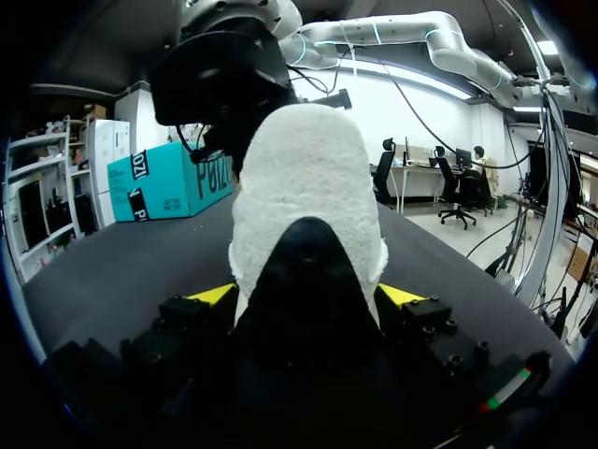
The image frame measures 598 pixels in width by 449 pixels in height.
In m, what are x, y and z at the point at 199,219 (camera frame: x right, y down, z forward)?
(-0.202, -0.002, 0.347)

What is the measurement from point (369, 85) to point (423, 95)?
113.8 cm

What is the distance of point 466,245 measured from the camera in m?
1.649

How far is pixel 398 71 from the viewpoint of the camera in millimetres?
2278

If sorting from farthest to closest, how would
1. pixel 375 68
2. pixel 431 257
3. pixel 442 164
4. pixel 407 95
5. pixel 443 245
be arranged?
pixel 407 95
pixel 375 68
pixel 442 164
pixel 443 245
pixel 431 257

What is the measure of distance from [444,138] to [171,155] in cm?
426.2

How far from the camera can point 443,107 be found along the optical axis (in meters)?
2.677

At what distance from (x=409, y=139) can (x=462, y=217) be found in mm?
1666

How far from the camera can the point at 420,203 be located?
11.228 feet

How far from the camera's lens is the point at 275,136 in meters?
0.071

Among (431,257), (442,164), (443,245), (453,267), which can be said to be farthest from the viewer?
(442,164)

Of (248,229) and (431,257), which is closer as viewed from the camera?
(248,229)

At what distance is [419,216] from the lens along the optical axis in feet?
8.886

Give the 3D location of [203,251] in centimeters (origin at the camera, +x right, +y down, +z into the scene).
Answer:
(-12.1, 3.7, 21.6)

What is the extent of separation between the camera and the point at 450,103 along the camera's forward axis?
2630 mm

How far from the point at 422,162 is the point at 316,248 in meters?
3.855

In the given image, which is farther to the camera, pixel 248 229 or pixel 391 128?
pixel 391 128

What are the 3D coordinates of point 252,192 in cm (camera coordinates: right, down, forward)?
(-2.0, -1.1, 7.6)

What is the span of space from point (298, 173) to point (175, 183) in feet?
1.213

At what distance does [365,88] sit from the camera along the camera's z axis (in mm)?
2662

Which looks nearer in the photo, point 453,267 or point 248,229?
point 248,229

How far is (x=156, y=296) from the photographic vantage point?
0.126m

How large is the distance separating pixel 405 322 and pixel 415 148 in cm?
375.6
